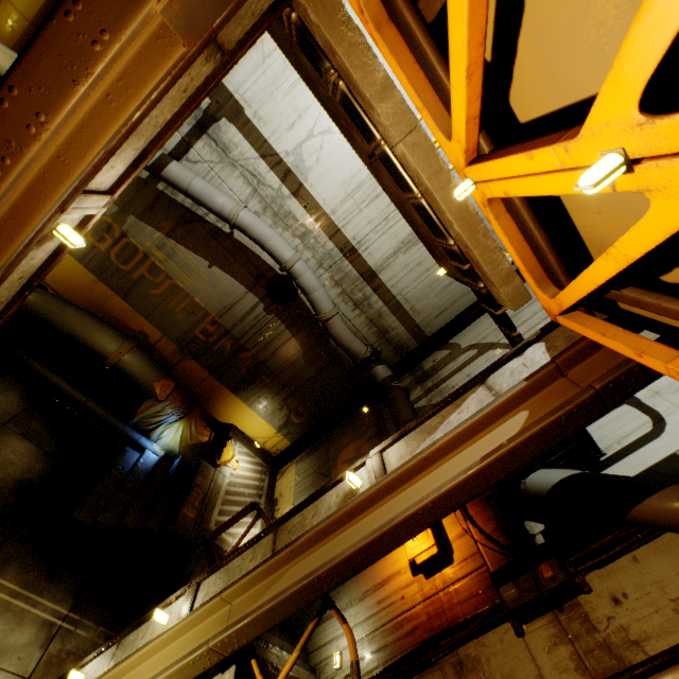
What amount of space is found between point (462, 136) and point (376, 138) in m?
1.60

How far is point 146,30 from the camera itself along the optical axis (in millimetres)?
1831

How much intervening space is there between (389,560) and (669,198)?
20.9 feet

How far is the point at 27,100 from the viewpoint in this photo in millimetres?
1578

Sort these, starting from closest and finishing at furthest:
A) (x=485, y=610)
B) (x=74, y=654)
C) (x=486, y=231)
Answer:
(x=486, y=231) → (x=485, y=610) → (x=74, y=654)

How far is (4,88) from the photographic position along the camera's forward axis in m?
1.56

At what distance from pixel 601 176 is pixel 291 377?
30.8 feet

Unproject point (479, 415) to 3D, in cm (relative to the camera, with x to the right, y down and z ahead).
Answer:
(121, 66, 294)

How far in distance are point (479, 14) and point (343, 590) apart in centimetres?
736

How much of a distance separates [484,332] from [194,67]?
8018 mm

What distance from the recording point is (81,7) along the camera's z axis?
4.83 feet

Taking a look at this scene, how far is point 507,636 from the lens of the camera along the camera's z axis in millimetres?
4027

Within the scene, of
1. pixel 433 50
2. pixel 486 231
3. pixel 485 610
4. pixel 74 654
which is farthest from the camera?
pixel 74 654

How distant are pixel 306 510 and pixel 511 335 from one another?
3184 millimetres

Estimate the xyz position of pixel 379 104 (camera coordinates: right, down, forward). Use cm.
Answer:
(32, -190, 275)

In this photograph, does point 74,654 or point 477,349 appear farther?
point 477,349

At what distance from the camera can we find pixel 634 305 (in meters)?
1.83

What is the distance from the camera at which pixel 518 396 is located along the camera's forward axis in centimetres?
288

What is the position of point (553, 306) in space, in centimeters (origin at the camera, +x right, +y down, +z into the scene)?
(147, -23, 234)

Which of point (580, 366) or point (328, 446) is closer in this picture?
point (580, 366)

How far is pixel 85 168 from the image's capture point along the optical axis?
82.0 inches

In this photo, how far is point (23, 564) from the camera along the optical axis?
5.58 meters

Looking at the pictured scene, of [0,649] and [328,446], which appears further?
[328,446]
